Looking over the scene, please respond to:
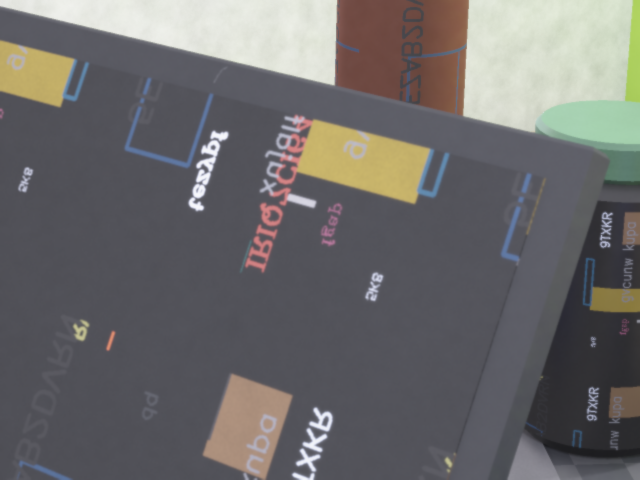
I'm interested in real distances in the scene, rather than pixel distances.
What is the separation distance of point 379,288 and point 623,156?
0.282 m

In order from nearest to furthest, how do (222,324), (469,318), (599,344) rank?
(469,318)
(222,324)
(599,344)

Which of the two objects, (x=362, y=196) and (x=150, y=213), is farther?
(x=150, y=213)

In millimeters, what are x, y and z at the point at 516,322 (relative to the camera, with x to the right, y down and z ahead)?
(41, 17, 425)

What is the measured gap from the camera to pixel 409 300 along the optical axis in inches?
17.31

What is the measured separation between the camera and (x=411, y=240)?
44.3 cm

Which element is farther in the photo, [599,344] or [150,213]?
[599,344]

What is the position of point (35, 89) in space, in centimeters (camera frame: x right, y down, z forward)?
(-7.2, -3.8, 51.5)

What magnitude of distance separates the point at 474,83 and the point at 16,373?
3.510 m

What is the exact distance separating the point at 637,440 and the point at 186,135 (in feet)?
1.033

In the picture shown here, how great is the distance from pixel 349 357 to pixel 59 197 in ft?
0.322

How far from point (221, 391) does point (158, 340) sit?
0.076 ft

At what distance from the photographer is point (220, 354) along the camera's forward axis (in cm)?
46.4

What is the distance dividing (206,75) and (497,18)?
3.511 metres

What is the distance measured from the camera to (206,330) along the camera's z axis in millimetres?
468

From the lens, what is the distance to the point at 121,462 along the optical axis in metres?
0.473

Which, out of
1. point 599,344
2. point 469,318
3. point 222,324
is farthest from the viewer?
point 599,344

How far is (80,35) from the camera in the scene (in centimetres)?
51.1

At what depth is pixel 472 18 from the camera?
391.9 centimetres

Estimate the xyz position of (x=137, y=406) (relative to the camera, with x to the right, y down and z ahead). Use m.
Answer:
(-0.043, 0.039, 0.474)

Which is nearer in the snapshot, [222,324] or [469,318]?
[469,318]

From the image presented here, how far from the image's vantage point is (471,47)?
3.939 meters

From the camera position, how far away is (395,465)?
43.3cm
